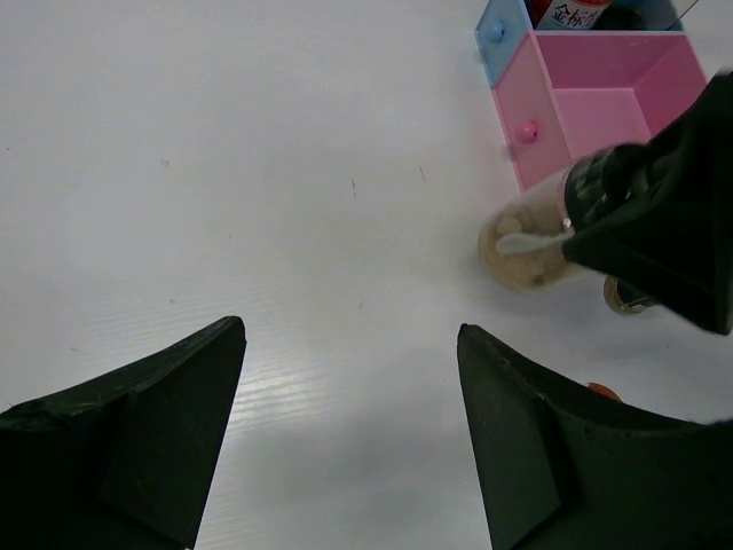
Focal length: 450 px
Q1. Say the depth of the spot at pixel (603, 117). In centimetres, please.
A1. 45.6

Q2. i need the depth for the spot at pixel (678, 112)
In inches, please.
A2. 16.8

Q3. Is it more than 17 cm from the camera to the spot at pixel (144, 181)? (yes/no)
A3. Yes

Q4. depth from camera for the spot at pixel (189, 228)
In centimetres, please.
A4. 34.8

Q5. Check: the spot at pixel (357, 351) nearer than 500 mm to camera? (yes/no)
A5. Yes

